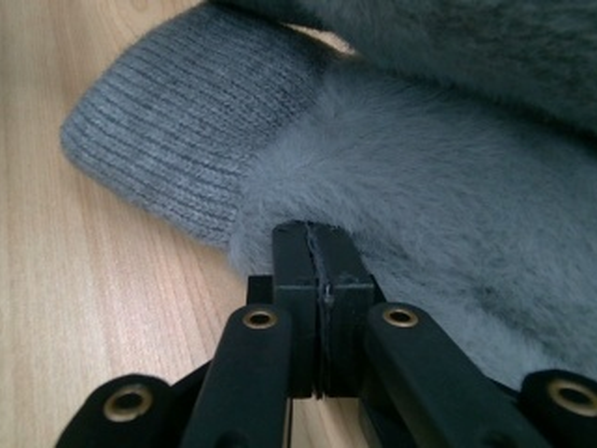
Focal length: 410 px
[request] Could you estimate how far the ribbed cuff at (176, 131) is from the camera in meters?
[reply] ~0.114 m
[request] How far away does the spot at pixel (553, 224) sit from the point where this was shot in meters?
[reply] ~0.095 m
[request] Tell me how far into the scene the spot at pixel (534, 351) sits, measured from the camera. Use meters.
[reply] ~0.091 m
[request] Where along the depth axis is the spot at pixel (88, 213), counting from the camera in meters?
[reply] ~0.139 m
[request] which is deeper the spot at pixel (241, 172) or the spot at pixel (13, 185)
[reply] The spot at pixel (13, 185)
